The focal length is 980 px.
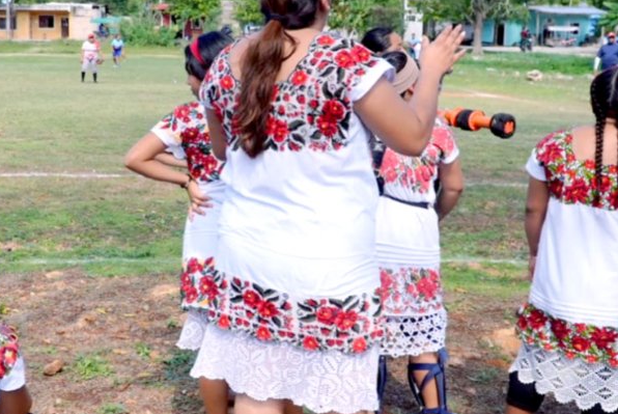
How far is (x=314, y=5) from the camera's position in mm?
3018

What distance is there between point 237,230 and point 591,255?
158cm

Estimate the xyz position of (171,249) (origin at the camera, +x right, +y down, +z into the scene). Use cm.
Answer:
(-113, 35, 800)

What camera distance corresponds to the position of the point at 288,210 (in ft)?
10.0

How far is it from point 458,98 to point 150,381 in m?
20.5

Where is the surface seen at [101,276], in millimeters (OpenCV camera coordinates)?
(-1501, 500, 7004)

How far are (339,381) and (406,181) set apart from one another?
140cm

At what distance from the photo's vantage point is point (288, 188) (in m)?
3.04

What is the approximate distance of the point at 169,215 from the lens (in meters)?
9.34

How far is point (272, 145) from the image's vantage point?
3.04 m

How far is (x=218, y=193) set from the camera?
3.95m

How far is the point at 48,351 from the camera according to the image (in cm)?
552

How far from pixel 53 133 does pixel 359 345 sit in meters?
13.1

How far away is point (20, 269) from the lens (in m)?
7.12

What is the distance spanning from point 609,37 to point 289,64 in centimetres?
2996

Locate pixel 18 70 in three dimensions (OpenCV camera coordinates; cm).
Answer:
(-1085, -511, 3586)

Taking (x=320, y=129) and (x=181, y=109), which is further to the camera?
(x=181, y=109)

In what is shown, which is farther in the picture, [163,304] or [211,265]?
[163,304]

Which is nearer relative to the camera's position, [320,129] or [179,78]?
[320,129]

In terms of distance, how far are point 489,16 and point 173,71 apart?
2737 centimetres

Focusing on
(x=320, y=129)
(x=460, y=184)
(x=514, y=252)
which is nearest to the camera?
(x=320, y=129)

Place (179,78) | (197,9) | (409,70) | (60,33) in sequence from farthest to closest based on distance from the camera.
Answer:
(60,33), (197,9), (179,78), (409,70)

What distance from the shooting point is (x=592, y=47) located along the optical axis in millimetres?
73701
